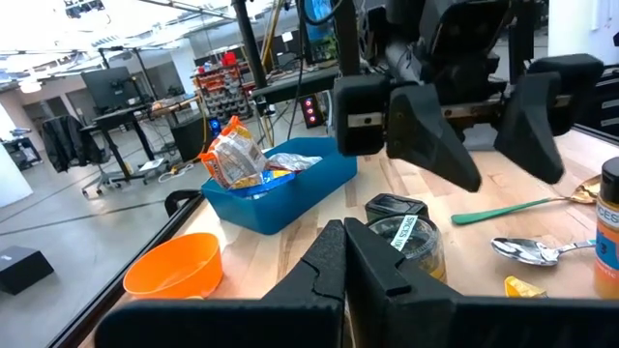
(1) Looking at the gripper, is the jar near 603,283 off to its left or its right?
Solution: For the jar near 603,283, it's right.
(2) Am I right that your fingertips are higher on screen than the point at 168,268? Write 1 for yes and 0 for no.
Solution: 1.
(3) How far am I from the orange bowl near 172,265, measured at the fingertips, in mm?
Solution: Close to 399 millimeters.
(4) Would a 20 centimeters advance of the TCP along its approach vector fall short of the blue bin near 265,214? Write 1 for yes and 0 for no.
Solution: 1
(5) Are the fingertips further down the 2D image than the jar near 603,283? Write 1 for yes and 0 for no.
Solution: 0.
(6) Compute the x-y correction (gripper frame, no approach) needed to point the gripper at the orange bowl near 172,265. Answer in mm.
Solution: It's 206 millimeters to the left and 209 millimeters down.
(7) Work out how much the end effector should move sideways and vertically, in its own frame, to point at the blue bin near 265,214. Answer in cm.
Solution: The alignment correction needed for the blue bin near 265,214 in the gripper frame is 8.1 centimeters to the left and 15.5 centimeters down.
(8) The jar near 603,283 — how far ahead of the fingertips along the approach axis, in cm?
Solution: Still 10.5 centimeters.
